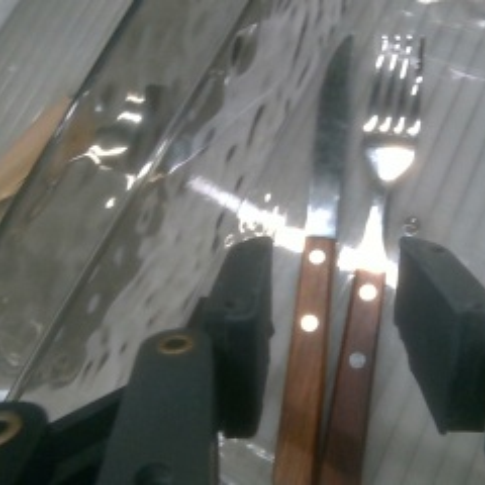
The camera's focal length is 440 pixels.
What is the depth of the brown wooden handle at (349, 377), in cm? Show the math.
Real size ≈ 1.4 cm
Endpoints: (336, 376), (370, 381)
Apparent size = √((370 - 336)² + (381 - 376)²) = 34 px
Distance = focal length · real size / apparent size = 440 · 1.4 / 34 = 18.1 cm
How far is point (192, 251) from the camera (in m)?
0.178
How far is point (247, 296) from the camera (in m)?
0.080
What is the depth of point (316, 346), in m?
0.175
